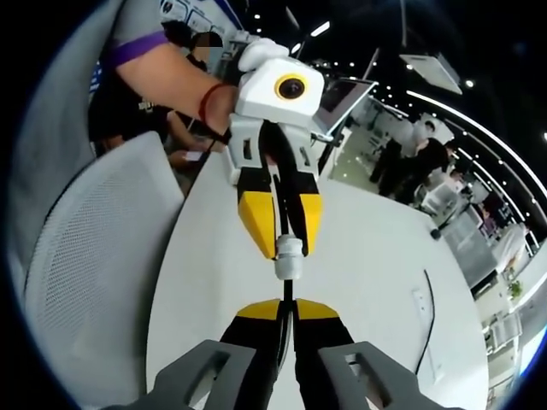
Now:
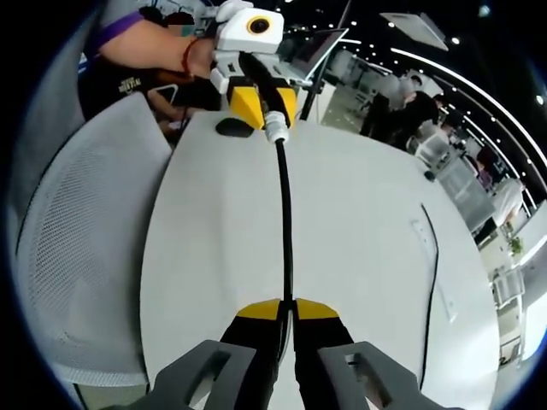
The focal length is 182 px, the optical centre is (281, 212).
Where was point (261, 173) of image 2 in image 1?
hidden
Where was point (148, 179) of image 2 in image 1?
[157, 228]
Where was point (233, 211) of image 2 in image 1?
[242, 280]
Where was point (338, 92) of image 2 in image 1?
[353, 135]
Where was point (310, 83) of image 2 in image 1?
[331, 138]
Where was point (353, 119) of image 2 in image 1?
[365, 162]
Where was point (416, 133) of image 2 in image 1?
[425, 181]
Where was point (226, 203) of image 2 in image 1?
[236, 271]
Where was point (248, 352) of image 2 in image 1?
on the gripper
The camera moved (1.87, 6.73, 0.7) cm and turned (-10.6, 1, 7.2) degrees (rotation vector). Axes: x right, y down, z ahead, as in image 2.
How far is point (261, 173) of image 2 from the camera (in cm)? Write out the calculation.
In image 1: hidden, so can't triangulate
Estimated depth ≈ 35.3 cm
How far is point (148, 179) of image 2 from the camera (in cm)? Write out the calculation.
In image 1: (157, 228)
Lens distortion: too large to triangulate
Estimated depth ≈ 26.4 cm
